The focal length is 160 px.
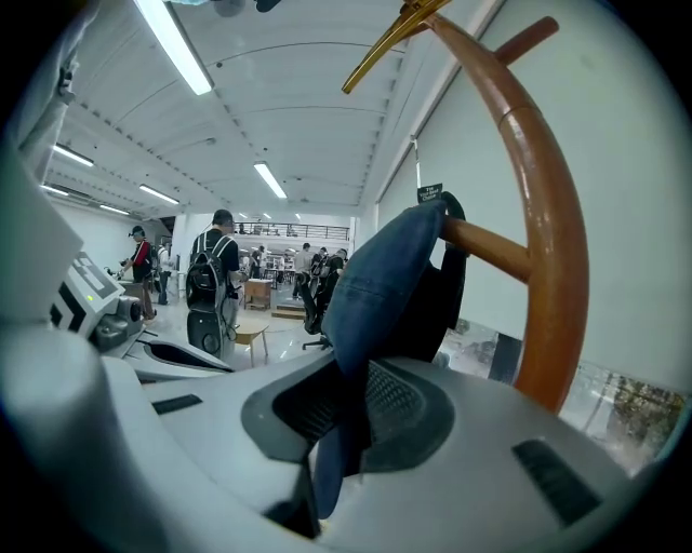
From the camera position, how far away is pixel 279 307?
390.2cm

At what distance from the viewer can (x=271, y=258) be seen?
165.48 inches

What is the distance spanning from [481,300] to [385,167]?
2230 millimetres

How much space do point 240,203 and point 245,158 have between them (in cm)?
183.2

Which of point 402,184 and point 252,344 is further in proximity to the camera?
point 402,184

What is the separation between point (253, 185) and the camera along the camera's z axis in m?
3.016

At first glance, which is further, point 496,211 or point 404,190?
point 404,190

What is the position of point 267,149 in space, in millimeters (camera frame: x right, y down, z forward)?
(-1268, -1866, 2011)

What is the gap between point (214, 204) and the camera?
3.424 meters

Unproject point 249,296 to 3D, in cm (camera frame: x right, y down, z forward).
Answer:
(-255.2, 64.5, 372.7)

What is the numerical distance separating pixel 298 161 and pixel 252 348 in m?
2.808

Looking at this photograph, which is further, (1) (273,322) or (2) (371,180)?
(1) (273,322)

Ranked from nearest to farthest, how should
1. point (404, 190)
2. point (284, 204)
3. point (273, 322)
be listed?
1. point (404, 190)
2. point (273, 322)
3. point (284, 204)

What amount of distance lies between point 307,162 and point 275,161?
56.2 cm

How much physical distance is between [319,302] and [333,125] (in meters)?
2.370

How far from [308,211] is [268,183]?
1.453 metres

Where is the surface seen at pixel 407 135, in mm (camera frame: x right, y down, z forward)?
(614, -1469, 1418)

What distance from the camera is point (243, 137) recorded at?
1673mm

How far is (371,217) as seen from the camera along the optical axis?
3211mm

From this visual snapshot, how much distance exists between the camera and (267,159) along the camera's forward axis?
223.9cm

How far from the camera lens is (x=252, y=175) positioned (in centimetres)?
266.1

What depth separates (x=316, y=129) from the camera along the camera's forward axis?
65.92 inches

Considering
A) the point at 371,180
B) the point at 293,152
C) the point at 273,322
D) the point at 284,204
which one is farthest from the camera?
the point at 284,204
